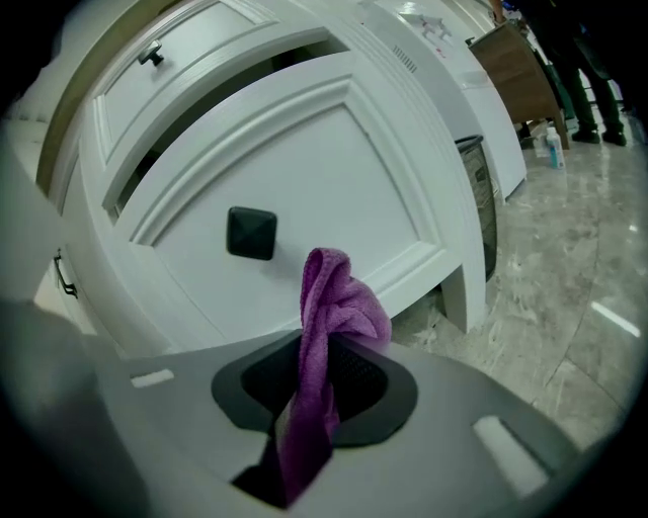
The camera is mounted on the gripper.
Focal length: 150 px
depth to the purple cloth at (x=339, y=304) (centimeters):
10.2
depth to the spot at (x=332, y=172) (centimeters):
27.1
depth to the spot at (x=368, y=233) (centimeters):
30.1
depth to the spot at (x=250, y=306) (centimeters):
31.1
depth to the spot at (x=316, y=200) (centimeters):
27.9
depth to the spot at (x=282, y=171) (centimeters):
26.2
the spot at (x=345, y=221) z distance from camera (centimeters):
29.2
